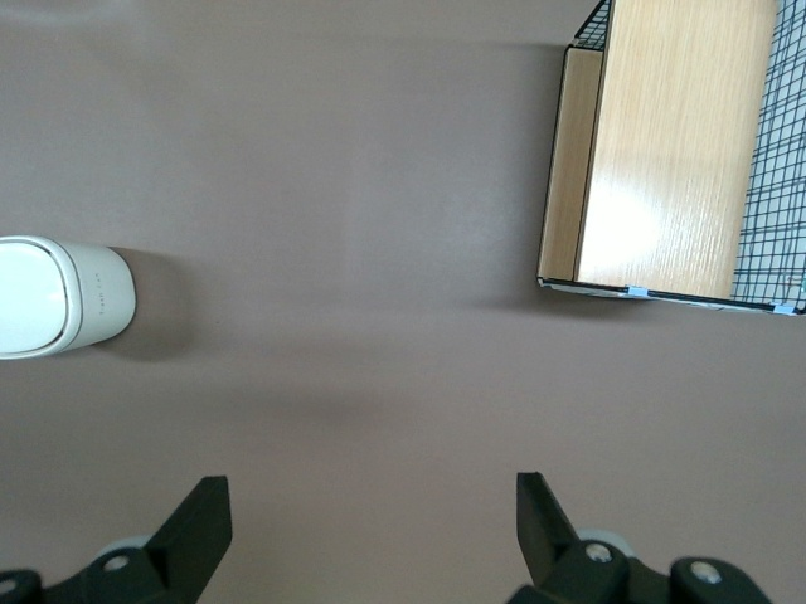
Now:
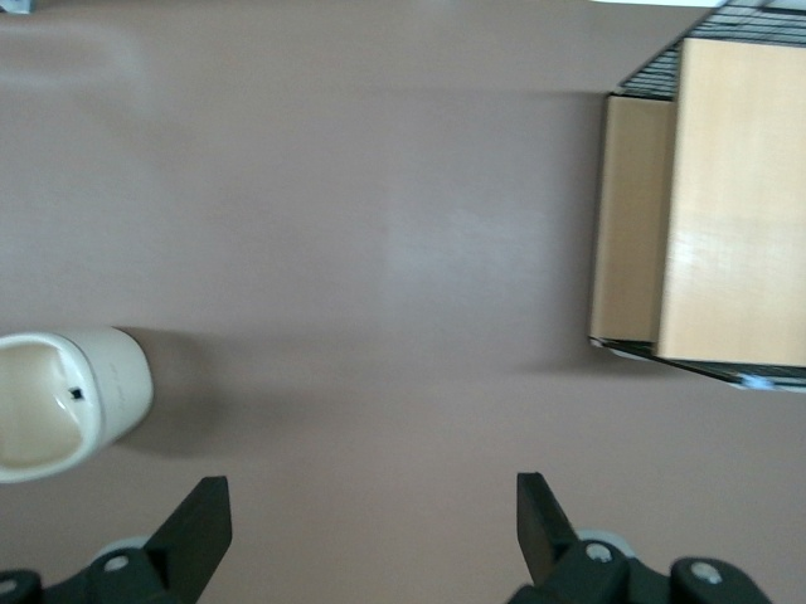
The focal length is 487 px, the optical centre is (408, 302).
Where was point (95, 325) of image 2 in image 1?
[89, 243]
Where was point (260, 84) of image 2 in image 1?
[241, 30]
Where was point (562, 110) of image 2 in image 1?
[522, 61]
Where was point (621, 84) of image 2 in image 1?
[577, 36]
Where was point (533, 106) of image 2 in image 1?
[494, 56]
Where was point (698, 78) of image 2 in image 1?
[625, 21]
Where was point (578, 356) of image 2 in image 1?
[526, 296]
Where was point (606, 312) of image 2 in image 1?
[552, 254]
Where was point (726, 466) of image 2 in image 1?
[665, 410]
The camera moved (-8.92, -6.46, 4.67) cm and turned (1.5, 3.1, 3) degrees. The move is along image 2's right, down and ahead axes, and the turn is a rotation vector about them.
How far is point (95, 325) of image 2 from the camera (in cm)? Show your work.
Match in image 1: (89, 243)
Lens distortion: small
Without the rotation = (89, 243) rotated by (-1.5, -3.1, -3) degrees = (48, 272)
Shift in y = 272 − 325 = -53 px
Pixels from centre = 272 − 302 = -30 px
Depth = (focal length × move down − pixels from centre × move ahead) ÷ shift = (487 × (-6.46) − (-30) × 4.67) ÷ (-53) = (-3146.02 − (-140.1)) ÷ (-53) = -3005.92 ÷ (-53) = 56.7 cm
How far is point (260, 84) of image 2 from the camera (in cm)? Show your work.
Match in image 1: (241, 30)
Lens distortion: small
Without the rotation = (241, 30) rotated by (-1.5, -3.1, -3) degrees = (200, 51)
Shift in x = 200 − 260 = -60 px
Pixels from centre = 200 − 408 = -208 px
Depth = (focal length × move right − pixels from centre × move ahead) ÷ shift = (487 × (-8.92) − (-208) × 4.67) ÷ (-60) = (-4344.04 − (-971.36)) ÷ (-60) = -3372.68 ÷ (-60) = 56.2 cm
